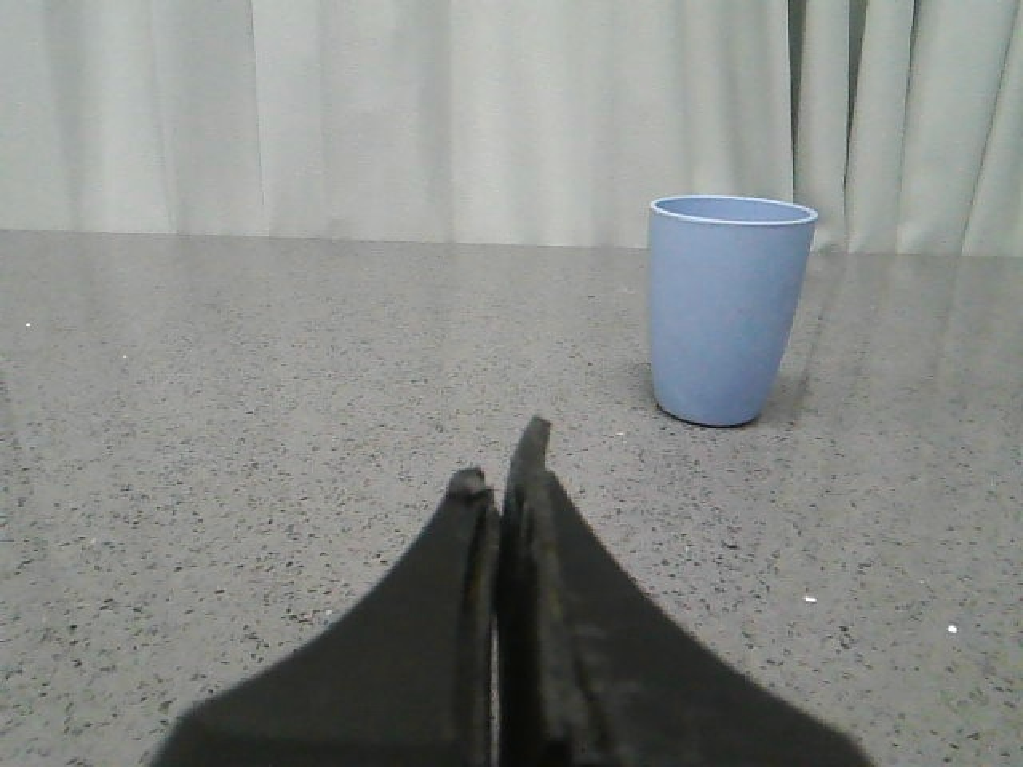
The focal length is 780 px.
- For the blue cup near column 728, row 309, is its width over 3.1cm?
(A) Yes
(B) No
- (A)
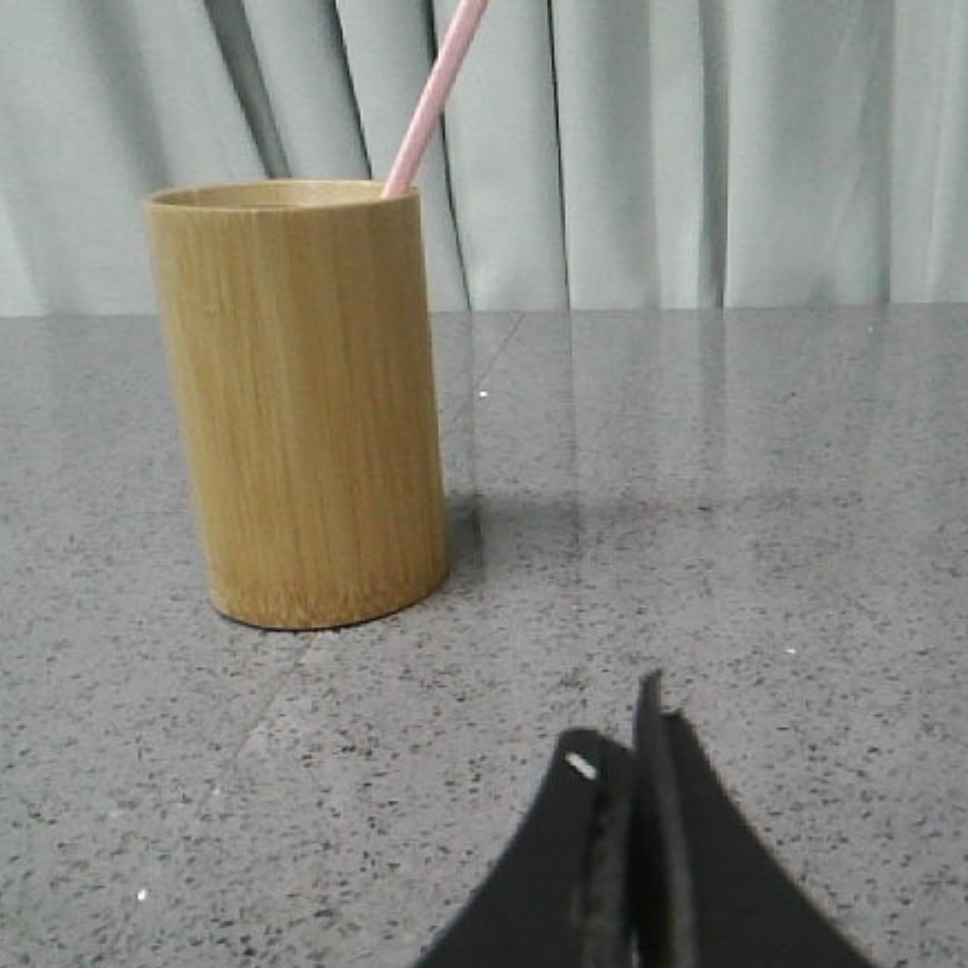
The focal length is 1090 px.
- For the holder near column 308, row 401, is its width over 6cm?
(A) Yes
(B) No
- (A)
